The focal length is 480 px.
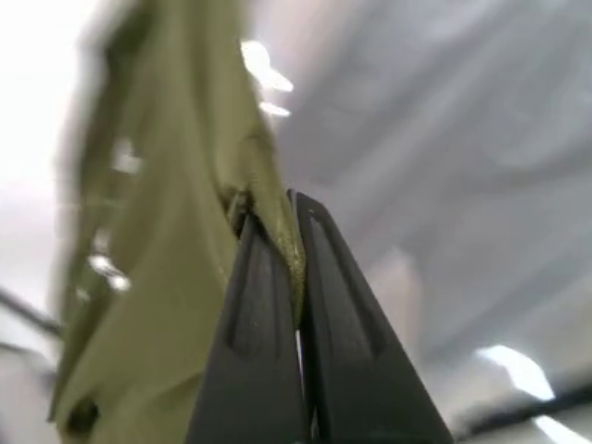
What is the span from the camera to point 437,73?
4.044 ft

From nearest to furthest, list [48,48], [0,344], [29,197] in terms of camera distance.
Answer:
[0,344]
[29,197]
[48,48]

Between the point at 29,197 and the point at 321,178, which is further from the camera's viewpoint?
the point at 321,178

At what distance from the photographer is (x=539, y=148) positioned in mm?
1114

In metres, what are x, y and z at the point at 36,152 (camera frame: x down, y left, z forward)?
(-0.180, 0.668, 1.167)

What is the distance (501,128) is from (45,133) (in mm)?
1135

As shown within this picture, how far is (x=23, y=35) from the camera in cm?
137.0

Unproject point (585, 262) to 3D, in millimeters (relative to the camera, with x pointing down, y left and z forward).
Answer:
(86, -608, 1090)

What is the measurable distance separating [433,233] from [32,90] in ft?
3.88

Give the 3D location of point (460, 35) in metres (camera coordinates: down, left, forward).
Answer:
(-0.437, -0.375, 1.161)

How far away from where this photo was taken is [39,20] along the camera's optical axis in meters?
1.43

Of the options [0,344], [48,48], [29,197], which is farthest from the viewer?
[48,48]

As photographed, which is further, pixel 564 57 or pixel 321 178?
pixel 321 178

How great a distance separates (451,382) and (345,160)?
27.53 inches

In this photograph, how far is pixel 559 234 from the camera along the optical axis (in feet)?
3.66

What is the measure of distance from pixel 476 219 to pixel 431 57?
16.61 inches

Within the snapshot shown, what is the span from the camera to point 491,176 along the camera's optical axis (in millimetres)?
1213

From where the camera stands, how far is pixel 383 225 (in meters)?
1.46

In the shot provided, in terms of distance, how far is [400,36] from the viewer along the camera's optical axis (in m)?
1.27

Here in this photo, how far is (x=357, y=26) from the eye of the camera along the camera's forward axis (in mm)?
1353

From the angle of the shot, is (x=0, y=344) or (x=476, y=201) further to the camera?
(x=476, y=201)

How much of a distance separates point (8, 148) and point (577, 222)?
4.377ft

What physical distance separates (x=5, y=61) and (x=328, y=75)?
946 millimetres
